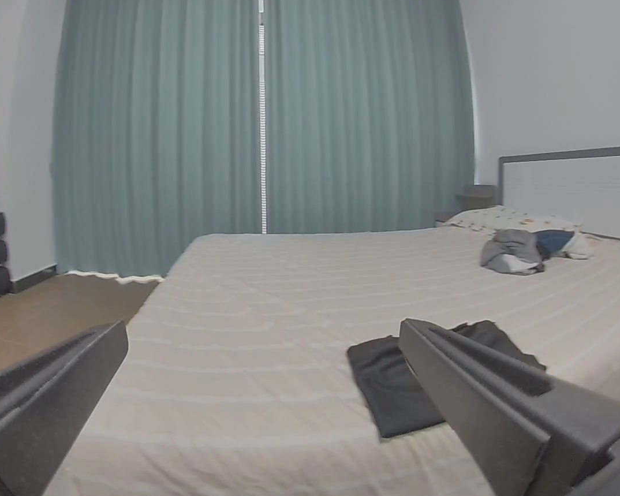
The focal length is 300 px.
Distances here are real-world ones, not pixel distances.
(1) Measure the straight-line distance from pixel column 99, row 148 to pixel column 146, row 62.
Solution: 0.72 metres
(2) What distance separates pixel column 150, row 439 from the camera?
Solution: 0.33 metres
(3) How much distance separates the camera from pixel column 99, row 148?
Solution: 1.72 metres
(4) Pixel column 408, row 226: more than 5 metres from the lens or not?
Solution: no
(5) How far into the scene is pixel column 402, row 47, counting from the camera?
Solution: 1.92 metres
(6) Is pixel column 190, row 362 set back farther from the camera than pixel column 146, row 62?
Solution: no
